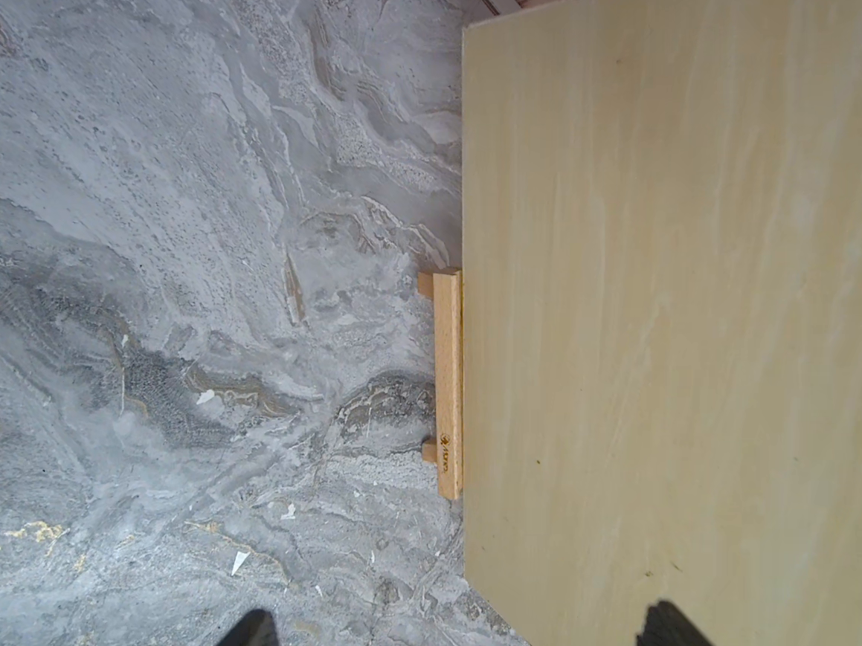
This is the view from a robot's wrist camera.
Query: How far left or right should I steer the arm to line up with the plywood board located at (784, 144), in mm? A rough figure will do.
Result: Right: 127 mm
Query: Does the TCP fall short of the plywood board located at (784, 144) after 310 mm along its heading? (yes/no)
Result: No
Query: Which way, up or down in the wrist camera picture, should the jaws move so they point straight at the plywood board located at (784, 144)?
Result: Up
